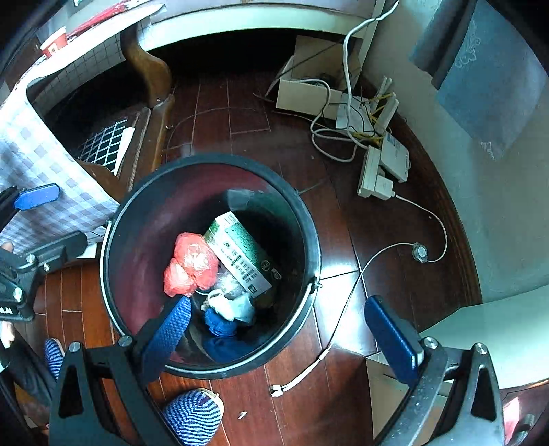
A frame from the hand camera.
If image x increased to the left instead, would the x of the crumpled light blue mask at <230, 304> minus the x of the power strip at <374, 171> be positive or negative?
positive
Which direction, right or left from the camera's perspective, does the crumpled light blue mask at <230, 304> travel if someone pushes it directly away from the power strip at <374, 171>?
left
